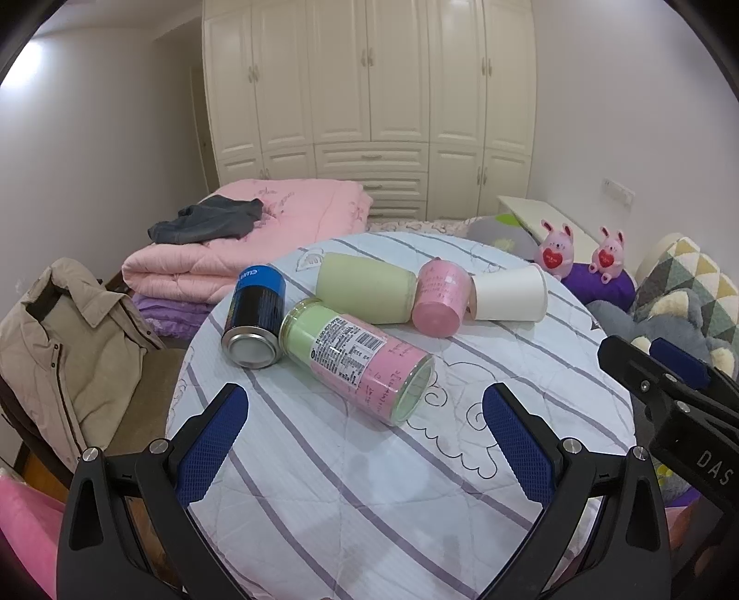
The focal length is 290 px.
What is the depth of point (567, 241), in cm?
58.2
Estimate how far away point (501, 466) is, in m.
0.19
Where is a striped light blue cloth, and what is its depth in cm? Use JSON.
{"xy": [370, 485], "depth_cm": 18.6}
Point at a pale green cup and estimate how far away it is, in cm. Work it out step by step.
Position in the image: (365, 289)
Edges: (317, 278), (414, 300)
Span in the image = √((414 − 317)² + (300 − 278)²) = 99 px
Actual span ≈ 10.7 cm
Distance from the camera = focal length × actual span / span in the image = 290 × 10.7 / 99 = 31.3 cm
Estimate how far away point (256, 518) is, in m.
0.16
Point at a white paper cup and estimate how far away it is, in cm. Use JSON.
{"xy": [508, 293], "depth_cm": 29.5}
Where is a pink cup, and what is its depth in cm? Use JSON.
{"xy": [439, 298], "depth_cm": 28.7}
